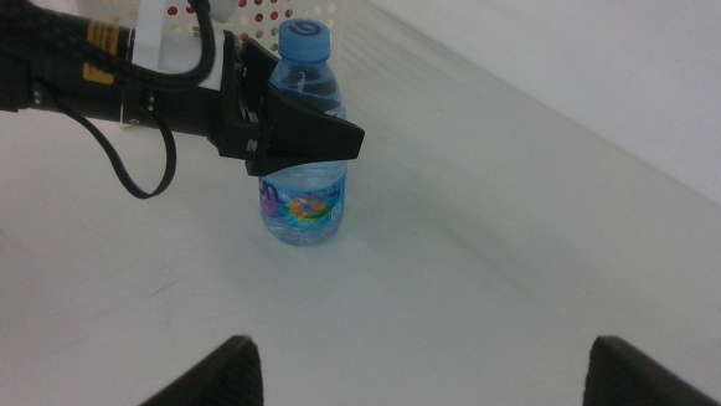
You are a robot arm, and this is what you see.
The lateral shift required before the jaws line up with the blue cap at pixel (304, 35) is 0.063 m left.
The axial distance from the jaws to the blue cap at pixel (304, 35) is 0.257 m.
